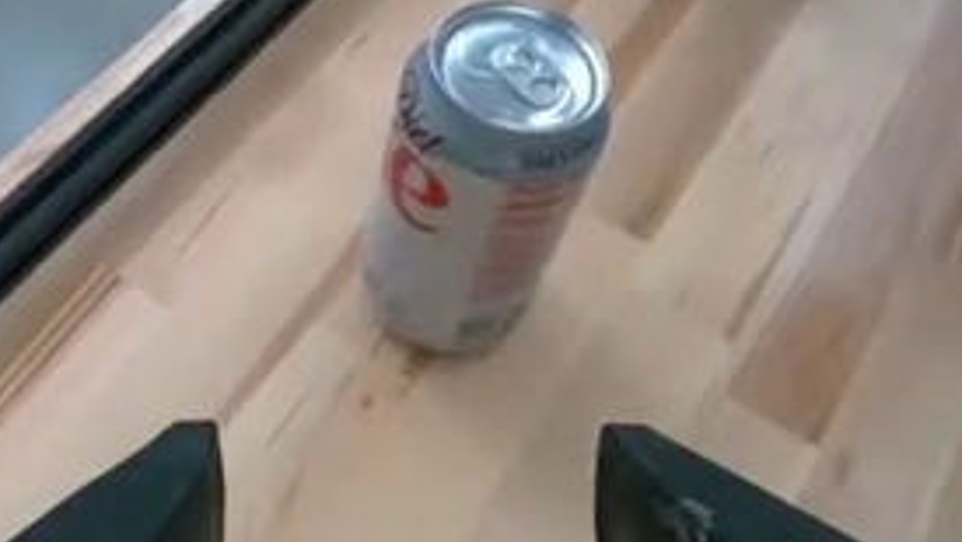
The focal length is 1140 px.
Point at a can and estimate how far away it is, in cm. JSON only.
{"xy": [501, 120], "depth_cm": 32.6}
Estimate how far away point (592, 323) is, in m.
0.436
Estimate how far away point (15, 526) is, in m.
0.371
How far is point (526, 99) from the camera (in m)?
0.330
